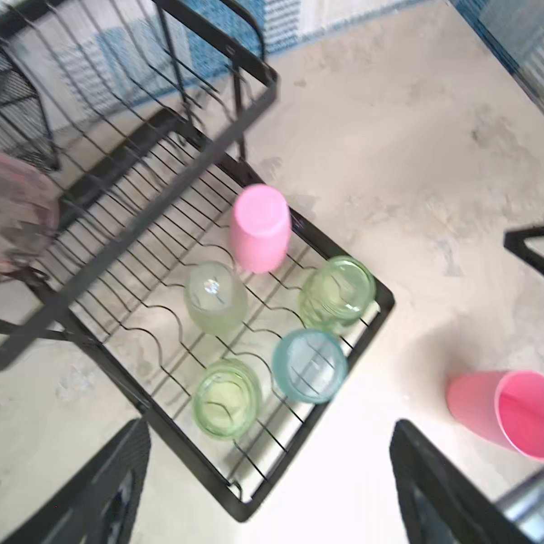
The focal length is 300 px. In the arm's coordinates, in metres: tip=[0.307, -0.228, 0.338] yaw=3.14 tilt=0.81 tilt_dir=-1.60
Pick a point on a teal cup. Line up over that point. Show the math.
Teal cup: at (309, 365)
Going straight down, the gripper lands at: (258, 398)
Error right in the picture ~ 0.047 m
Error up in the picture ~ 0.027 m
Picture right, in the arm's axes = (cos(yaw), sin(yaw)) = (cos(3.14), sin(3.14)) = (-1.000, 0.002)
Picture up, in the arm's axes = (-sin(yaw), cos(yaw)) = (-0.002, -1.000)
Move = error right * picture right + error up * picture up = 0.047 * (-1.000, 0.002) + 0.027 * (-0.002, -1.000) = (-0.047, -0.027) m
Target = tip + move = (0.307, -0.228) + (-0.047, -0.027) = (0.260, -0.255) m
Length of the move = sqrt((-0.047)**2 + (-0.027)**2) = 0.054 m
Lined up already (within 0.02 m)? 0.054 >= 0.02, so no
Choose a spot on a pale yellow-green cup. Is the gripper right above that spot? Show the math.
Pale yellow-green cup: at (216, 297)
Going straight down, the gripper lands at: (258, 398)
Error right in the picture ~ -0.043 m
Error up in the picture ~ 0.090 m
Picture right, in the arm's axes = (cos(yaw), sin(yaw)) = (cos(3.14), sin(3.14)) = (-1.000, 0.002)
Picture up, in the arm's axes = (-sin(yaw), cos(yaw)) = (-0.002, -1.000)
Move = error right * picture right + error up * picture up = -0.043 * (-1.000, 0.002) + 0.090 * (-0.002, -1.000) = (0.043, -0.090) m
Target = tip + move = (0.307, -0.228) + (0.043, -0.090) = (0.350, -0.318) m
Length of the move = sqrt(0.043**2 + (-0.090)**2) = 0.100 m
Lined up (within 0.02 m)? 0.100 >= 0.02, so no
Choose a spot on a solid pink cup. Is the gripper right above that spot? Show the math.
Solid pink cup: at (259, 228)
Going straight down, the gripper lands at: (258, 398)
Error right in the picture ~ 0.000 m
Error up in the picture ~ 0.158 m
Picture right, in the arm's axes = (cos(yaw), sin(yaw)) = (cos(3.14), sin(3.14)) = (-1.000, 0.002)
Picture up, in the arm's axes = (-sin(yaw), cos(yaw)) = (-0.002, -1.000)
Move = error right * picture right + error up * picture up = 0.000 * (-1.000, 0.002) + 0.158 * (-0.002, -1.000) = (0.000, -0.158) m
Target = tip + move = (0.307, -0.228) + (0.000, -0.158) = (0.307, -0.386) m
Length of the move = sqrt(0.000**2 + (-0.158)**2) = 0.158 m
Lined up (within 0.02 m)? 0.158 >= 0.02, so no
